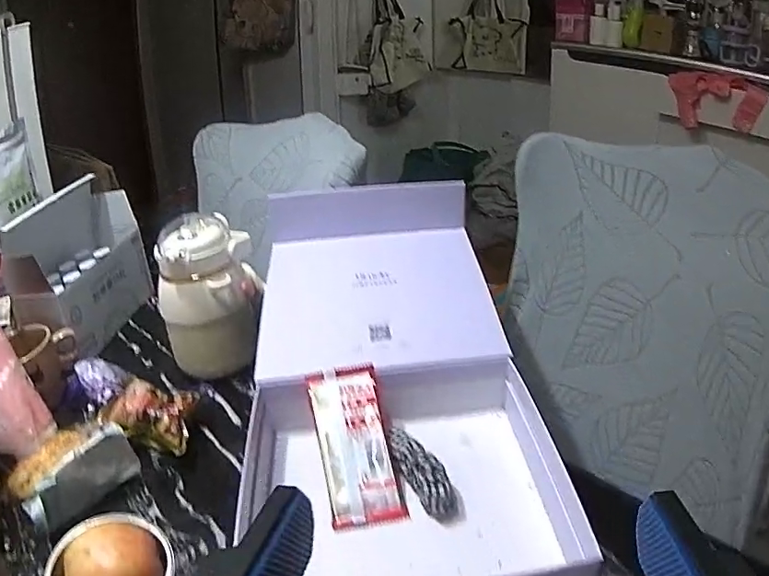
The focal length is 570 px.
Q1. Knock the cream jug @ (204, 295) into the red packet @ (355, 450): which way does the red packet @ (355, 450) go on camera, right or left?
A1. Right.

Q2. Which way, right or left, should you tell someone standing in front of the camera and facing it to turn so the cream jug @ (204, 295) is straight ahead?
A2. Right.

